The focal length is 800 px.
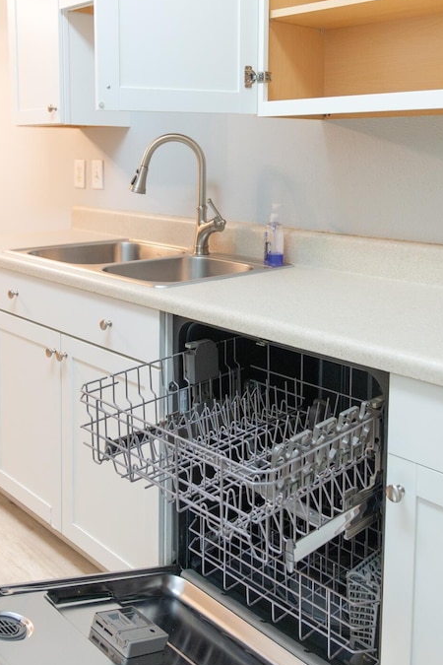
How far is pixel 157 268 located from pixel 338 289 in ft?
2.31

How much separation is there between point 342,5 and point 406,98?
307 mm

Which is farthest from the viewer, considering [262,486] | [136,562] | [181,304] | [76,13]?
[76,13]

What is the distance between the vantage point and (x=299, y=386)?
6.14 ft

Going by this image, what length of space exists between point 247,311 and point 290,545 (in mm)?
518

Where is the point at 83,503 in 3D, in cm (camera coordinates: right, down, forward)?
(-39, 48, 223)

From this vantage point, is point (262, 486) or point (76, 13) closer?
point (262, 486)

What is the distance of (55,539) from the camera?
2493 mm

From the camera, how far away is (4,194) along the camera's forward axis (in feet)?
12.4

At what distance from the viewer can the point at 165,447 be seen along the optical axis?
5.14 ft

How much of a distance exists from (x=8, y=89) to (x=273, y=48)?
6.58ft

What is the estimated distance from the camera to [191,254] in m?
2.47

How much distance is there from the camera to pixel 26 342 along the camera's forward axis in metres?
2.40

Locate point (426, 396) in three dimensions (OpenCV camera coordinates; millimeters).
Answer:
(324, 101, 1286)

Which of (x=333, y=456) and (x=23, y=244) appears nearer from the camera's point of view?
(x=333, y=456)

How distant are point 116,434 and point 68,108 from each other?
1218 millimetres

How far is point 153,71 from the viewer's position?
1.90 m

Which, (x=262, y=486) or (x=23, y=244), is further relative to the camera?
(x=23, y=244)

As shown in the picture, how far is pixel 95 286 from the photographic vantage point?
6.59 feet

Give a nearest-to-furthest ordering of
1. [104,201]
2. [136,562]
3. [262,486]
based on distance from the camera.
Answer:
[262,486], [136,562], [104,201]

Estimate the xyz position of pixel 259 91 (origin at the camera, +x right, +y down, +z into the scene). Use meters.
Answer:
(0.09, -0.60, 1.97)

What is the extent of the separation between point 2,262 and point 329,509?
127cm

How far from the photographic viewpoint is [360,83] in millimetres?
2040
